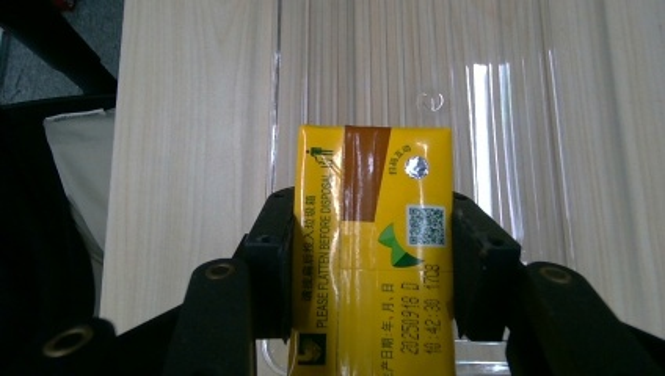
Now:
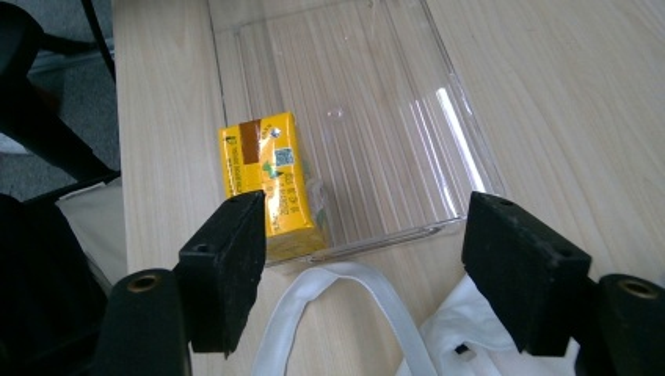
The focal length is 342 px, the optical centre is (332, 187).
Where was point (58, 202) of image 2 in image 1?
[46, 123]
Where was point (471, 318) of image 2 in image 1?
out of view
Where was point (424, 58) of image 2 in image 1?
[577, 47]
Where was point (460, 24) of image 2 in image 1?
[650, 1]
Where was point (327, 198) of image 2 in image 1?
hidden
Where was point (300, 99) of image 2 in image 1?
[381, 68]
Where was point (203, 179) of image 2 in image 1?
[223, 156]
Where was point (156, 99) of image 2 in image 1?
[177, 21]
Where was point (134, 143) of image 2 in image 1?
[138, 80]
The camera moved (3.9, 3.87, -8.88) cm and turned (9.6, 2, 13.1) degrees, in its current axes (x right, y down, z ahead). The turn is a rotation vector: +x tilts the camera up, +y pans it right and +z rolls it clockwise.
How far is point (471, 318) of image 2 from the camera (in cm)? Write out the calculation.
In image 1: out of view, so can't triangulate
Estimated depth ≈ 20.2 cm
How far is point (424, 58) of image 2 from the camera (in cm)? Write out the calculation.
In image 1: (577, 47)
Lens distortion: small
Without the rotation = (577, 47) rotated by (-9.6, -2, -13.1) degrees = (517, 67)
Shift in x = 517 − 424 = 93 px
Pixels from centre = 517 − 332 = 185 px
Depth = (focal length × move right − pixels from centre × move ahead) / shift = (342 × 3.9 − 185 × (-8.88)) / 93 = (1333.8 − (-1642.8)) / 93 = 2976.6 / 93 = 32.0 cm
